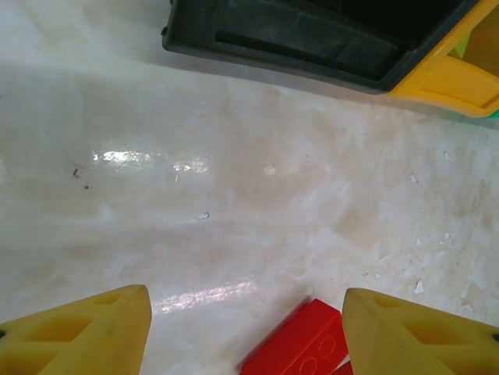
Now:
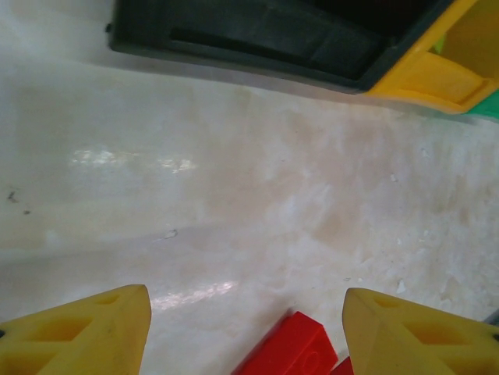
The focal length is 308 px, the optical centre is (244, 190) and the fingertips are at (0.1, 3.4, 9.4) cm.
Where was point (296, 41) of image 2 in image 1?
[323, 44]
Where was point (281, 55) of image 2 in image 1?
[308, 56]
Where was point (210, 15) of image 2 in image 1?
[249, 20]
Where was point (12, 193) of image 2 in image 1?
[75, 170]
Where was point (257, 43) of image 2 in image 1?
[288, 45]
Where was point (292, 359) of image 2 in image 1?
[307, 343]
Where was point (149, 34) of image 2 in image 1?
[197, 36]
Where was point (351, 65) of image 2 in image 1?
[373, 67]
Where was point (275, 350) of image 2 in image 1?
[293, 332]
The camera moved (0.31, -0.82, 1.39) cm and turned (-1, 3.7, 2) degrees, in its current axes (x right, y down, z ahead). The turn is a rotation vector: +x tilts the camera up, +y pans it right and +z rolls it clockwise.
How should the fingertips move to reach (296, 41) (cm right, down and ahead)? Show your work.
In image 1: (323, 44)
Lens distortion: small
With the camera's turn undone = (323, 44) rotated by (1, -3.7, -2) degrees = (298, 37)
Shift in y = 37 - 41 = -4 px, too small to triangulate
Estimated depth ~ 11.4 cm
Right of the camera = (x - centre x) * depth / focal length = (296 - 244) * 11.4 / 308 = 1.9 cm
Down from the camera = (y - centre y) * depth / focal length = (41 - 190) * 11.4 / 308 = -5.5 cm
Offset = (right, down, depth) - fingertips = (1.9, -5.5, 11.4) - (0.1, 3.4, 9.4) = (1.8, -8.9, 2.0) cm
Between the fingers? no
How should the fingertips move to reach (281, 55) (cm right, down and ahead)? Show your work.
In image 1: (308, 56)
Lens distortion: small
With the camera's turn undone = (308, 56) rotated by (1, -3.7, -2) degrees = (283, 49)
Shift in y = 49 - 55 = -6 px, too small to triangulate
Estimated depth ~ 11.6 cm
Right of the camera = (x - centre x) * depth / focal length = (281 - 244) * 11.6 / 308 = 1.4 cm
Down from the camera = (y - centre y) * depth / focal length = (55 - 190) * 11.6 / 308 = -5.1 cm
Offset = (right, down, depth) - fingertips = (1.4, -5.1, 11.6) - (0.1, 3.4, 9.4) = (1.3, -8.5, 2.2) cm
Between the fingers? no
